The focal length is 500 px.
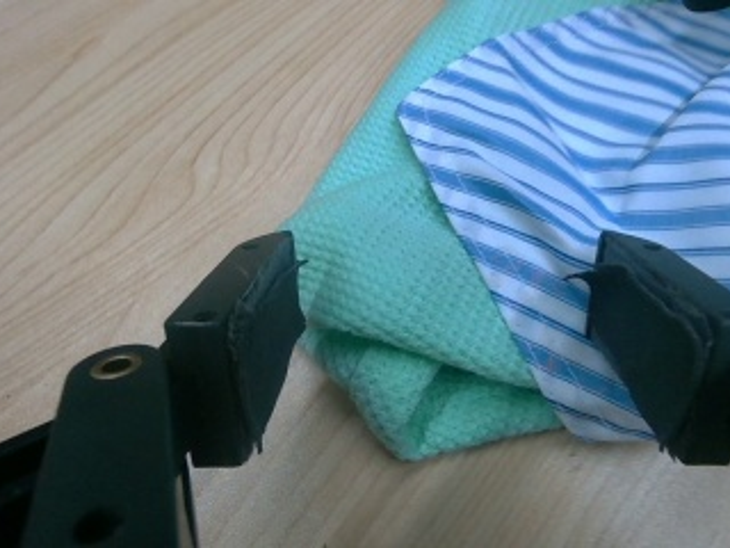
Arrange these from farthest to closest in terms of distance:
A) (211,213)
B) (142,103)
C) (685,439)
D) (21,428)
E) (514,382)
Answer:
(142,103) > (211,213) > (21,428) > (514,382) > (685,439)

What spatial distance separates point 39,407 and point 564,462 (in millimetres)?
121

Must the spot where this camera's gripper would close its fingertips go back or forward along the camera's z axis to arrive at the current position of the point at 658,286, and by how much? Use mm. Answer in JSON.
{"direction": "back", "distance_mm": 35}

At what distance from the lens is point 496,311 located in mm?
98

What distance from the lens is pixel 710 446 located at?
0.068 meters

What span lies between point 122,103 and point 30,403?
0.315 ft

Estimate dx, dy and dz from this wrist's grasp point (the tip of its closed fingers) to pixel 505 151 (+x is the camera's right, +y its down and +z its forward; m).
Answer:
(0.014, -0.032, 0.007)

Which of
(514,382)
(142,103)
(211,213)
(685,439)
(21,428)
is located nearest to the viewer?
(685,439)

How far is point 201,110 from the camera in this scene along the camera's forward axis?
6.42 inches

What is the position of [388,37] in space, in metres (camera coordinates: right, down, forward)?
(0.009, -0.083, 0.174)

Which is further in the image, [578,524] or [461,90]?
[461,90]

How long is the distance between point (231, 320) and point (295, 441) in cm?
5.1

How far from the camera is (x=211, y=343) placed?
0.070 metres

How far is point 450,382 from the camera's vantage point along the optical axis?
10.1 cm

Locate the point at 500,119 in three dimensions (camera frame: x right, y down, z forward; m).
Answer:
(0.035, -0.039, 0.123)

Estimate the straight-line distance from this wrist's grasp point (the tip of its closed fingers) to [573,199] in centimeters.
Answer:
3.4

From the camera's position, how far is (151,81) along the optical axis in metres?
0.171

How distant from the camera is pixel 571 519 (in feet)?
0.330

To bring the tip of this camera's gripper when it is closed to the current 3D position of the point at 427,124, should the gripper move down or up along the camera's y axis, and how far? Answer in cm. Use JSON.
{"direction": "up", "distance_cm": 3.9}

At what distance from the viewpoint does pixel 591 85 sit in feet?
0.456

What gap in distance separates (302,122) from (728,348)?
131 mm

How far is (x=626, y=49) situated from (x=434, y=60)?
62 millimetres

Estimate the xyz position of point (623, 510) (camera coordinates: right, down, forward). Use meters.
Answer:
(0.055, 0.051, 0.100)

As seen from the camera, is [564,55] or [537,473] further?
[564,55]

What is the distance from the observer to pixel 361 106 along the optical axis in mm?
160

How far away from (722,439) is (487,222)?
2.28 inches

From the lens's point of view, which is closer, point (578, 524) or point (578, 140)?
point (578, 524)
